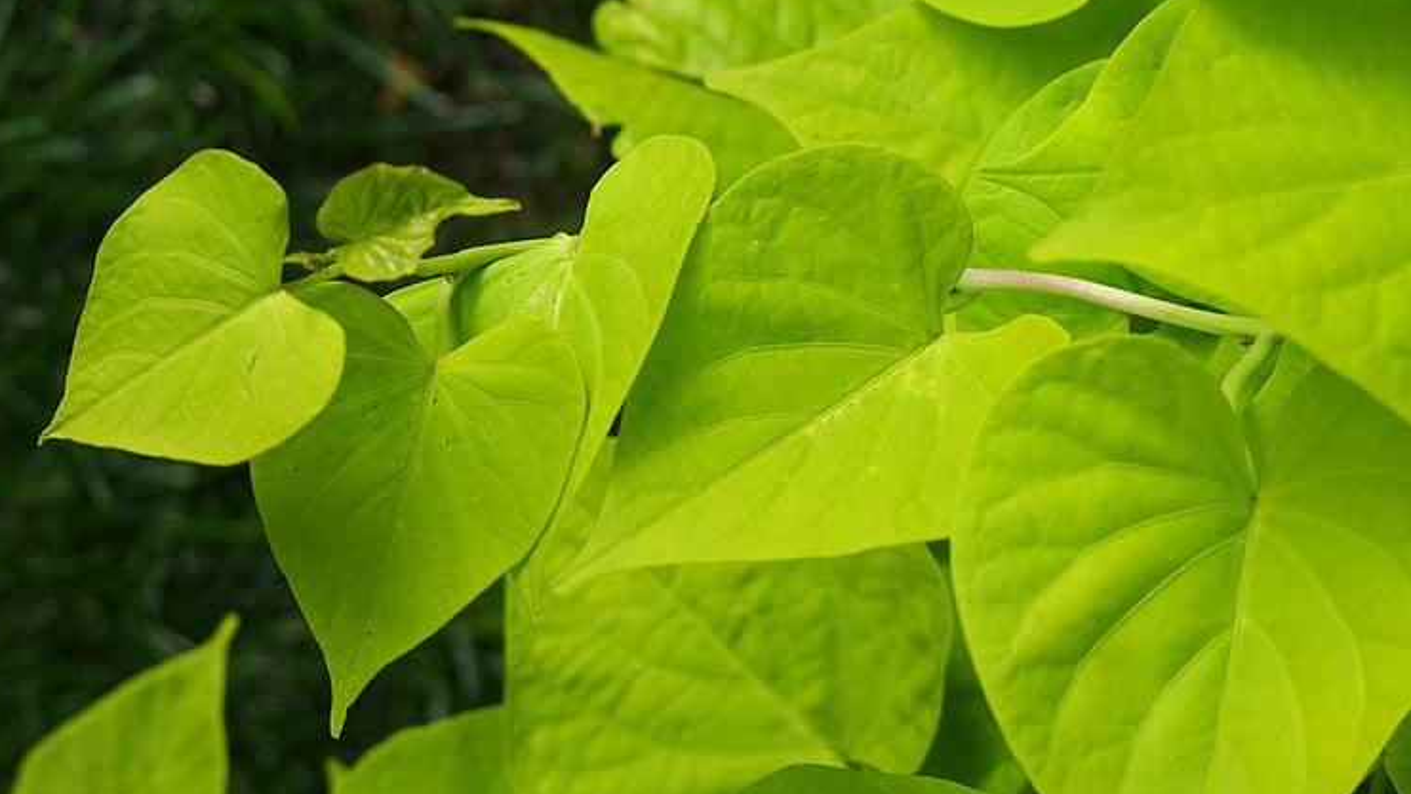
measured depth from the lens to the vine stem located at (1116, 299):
416 mm
